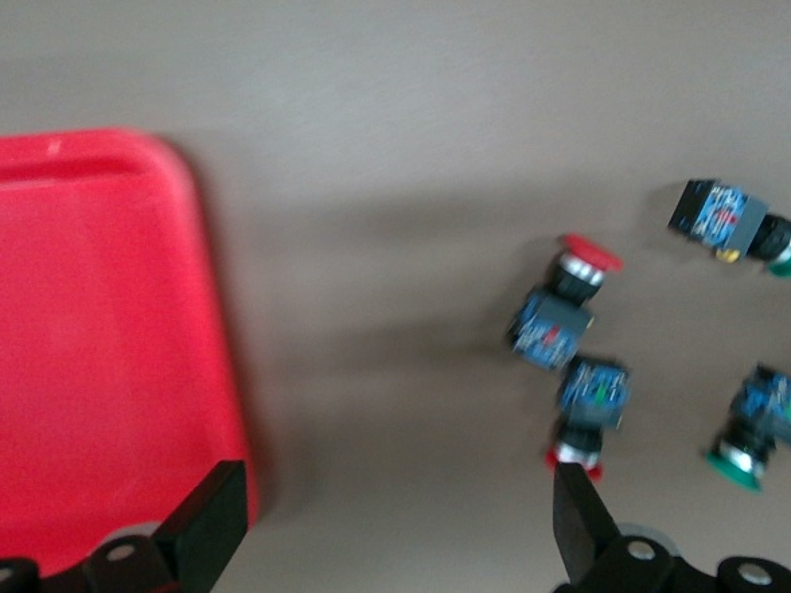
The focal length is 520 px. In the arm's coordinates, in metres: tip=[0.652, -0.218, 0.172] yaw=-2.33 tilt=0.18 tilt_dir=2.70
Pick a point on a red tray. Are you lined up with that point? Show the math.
Red tray: pixel (121, 404)
Spot straight below the gripper: (402, 302)
Error right in the picture ≈ -0.183 m
Error up in the picture ≈ -0.059 m
Picture right, in the arm's axes = (cos(yaw), sin(yaw)) = (cos(-2.33), sin(-2.33)) = (-0.688, -0.725)
Picture up, in the arm's axes = (-sin(yaw), cos(yaw)) = (0.725, -0.688)
Move = error right × picture right + error up × picture up = -0.183 × (-0.688, -0.725) + (-0.059) × (0.725, -0.688) = (0.083, 0.173) m
New position = tip + move = (0.652, -0.218) + (0.083, 0.173) = (0.735, -0.045) m
Length of the move = √(0.083² + 0.173²) = 0.192 m
Lined up (within 0.02 m)? 0.192 ≥ 0.02, so no
